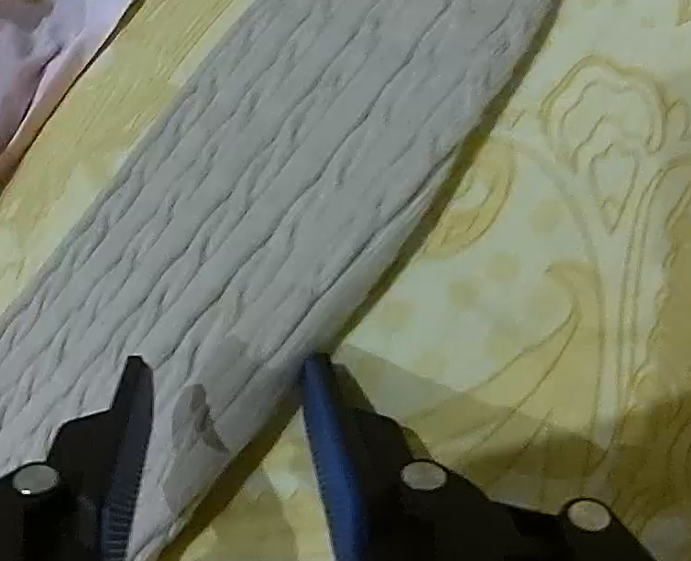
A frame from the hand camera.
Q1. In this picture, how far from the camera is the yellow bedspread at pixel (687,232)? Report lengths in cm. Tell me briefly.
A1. Estimated at 10.3 cm.

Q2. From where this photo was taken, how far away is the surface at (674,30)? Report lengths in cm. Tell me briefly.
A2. Approximately 11.3 cm.

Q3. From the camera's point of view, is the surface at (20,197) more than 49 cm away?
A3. Nope.

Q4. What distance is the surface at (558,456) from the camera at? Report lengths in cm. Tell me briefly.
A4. About 10.1 cm from the camera.

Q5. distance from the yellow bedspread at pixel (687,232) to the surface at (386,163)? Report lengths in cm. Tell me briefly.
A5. 7.2 cm

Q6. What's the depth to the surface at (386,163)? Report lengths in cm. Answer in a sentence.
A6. The depth is 13.2 cm.

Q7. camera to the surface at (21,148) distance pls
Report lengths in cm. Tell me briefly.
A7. 22.8 cm, roughly.

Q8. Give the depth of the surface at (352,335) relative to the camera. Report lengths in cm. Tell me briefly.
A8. 13.0 cm or so.

